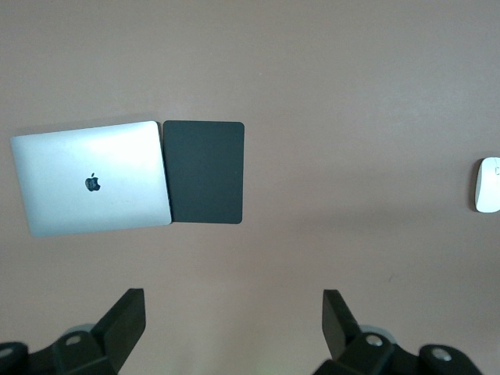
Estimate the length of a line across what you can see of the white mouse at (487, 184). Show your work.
Real size ≈ 11.0 cm
Edge pixels: (487, 158), (487, 212)
Size in the image = 212 - 158 = 54 px
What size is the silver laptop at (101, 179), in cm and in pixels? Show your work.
Real size ≈ 30.0 cm
Edge pixels: (21, 188), (164, 172)
Size in the image = sqrt((164 - 21)^2 + (188 - 172)^2) = 144 px
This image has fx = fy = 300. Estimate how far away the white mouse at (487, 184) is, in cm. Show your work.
Depth = focal length * real size / size in the image = 300 * 11.0 / 54 = 61.1 cm
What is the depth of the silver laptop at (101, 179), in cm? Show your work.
Depth = focal length * real size / size in the image = 300 * 30.0 / 144 = 62.5 cm
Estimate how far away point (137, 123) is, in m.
0.59
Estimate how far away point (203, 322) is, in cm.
66.8
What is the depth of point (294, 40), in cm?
58.0
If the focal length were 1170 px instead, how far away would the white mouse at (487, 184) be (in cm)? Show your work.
Depth = focal length * real size / size in the image = 1170 * 11.0 / 54 = 238.3 cm
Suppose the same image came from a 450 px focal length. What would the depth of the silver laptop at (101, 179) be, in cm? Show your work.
Depth = focal length * real size / size in the image = 450 * 30.0 / 144 = 93.8 cm
